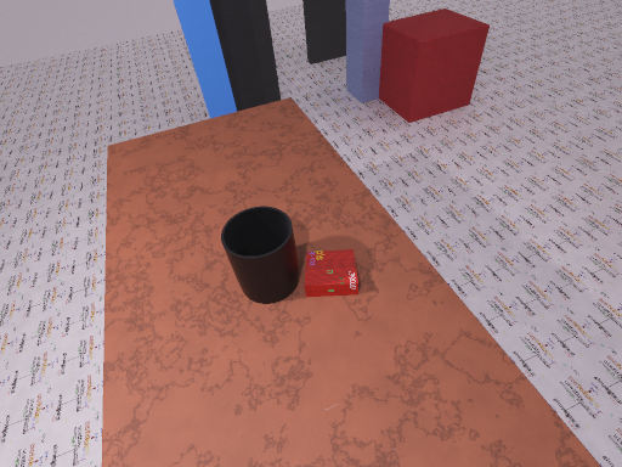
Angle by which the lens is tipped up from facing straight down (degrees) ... 43
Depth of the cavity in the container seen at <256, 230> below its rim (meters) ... 0.11
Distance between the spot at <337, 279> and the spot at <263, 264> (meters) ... 0.12
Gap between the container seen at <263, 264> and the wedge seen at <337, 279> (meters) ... 0.01
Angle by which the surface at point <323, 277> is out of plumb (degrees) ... 72
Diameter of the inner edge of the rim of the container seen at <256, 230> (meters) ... 0.09
